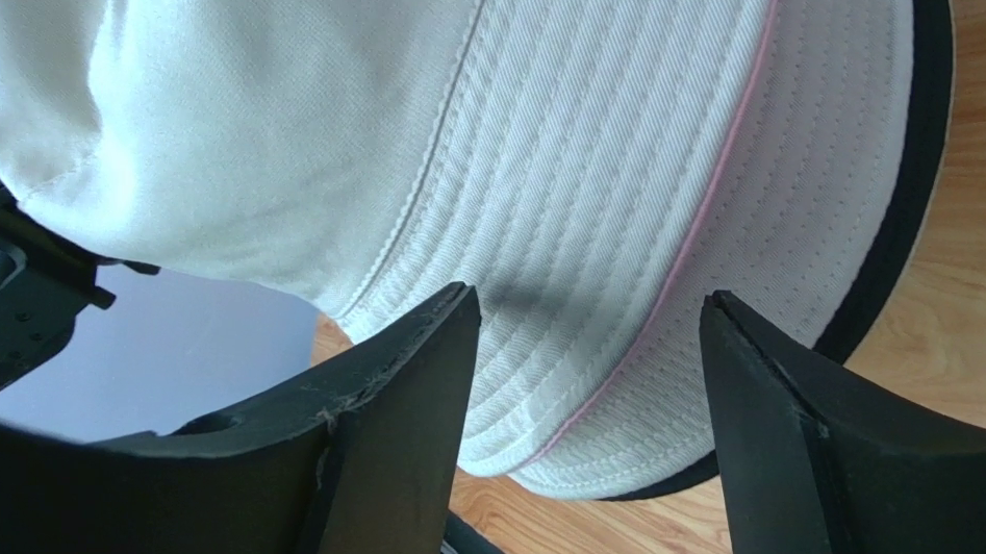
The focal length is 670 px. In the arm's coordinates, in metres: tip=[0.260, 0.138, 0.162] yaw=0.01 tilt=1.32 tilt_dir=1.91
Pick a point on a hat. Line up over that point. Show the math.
Hat: pixel (365, 77)
Going straight down, the gripper lands at: (596, 303)
Offset right in the image ≈ -0.022 m
Offset up in the image ≈ 0.049 m
Image right, in the arm's axes = (cos(yaw), sin(yaw)) = (cos(0.01), sin(0.01)) = (1.000, 0.010)
Image up, in the arm's axes = (-sin(yaw), cos(yaw)) = (-0.010, 1.000)
Move = offset right × image right + offset up × image up = -0.022 × (1.000, 0.010) + 0.049 × (-0.010, 1.000) = (-0.022, 0.049) m
Target = tip + move = (0.260, 0.138) + (-0.022, 0.049) = (0.238, 0.187) m
Distance to move = √((-0.022)² + 0.049²) = 0.054 m
Lined up before the move (within 0.02 m)? 0.054 ≥ 0.02, so no
